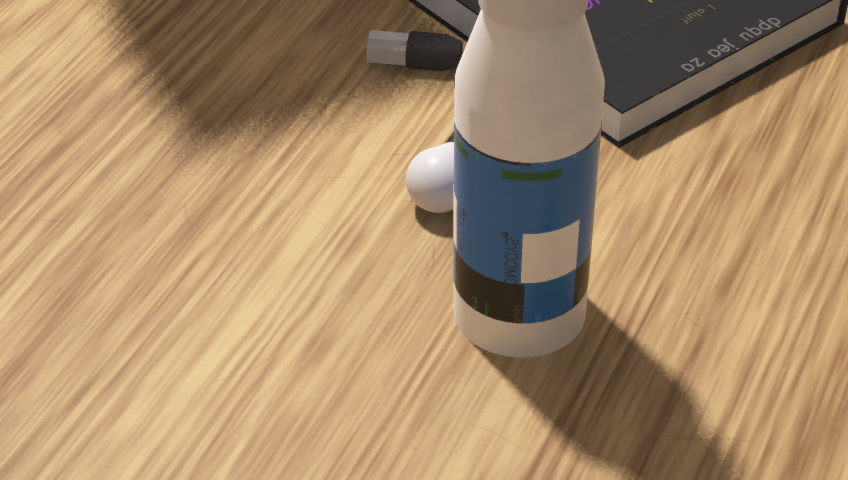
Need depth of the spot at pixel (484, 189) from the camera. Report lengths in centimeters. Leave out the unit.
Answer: 47.3
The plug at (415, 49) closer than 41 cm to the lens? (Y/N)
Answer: N
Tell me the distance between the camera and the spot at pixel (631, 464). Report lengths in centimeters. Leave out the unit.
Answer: 48.2
